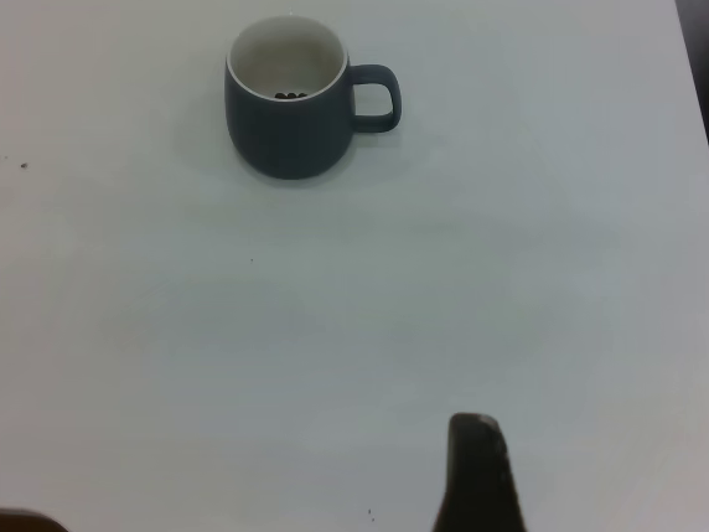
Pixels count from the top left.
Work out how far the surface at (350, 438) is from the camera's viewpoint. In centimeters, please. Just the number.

46.9

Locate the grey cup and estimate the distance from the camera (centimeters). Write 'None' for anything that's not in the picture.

(294, 99), 48.7 cm

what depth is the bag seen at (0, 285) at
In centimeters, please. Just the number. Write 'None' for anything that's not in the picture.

None

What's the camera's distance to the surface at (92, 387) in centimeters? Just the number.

48.0

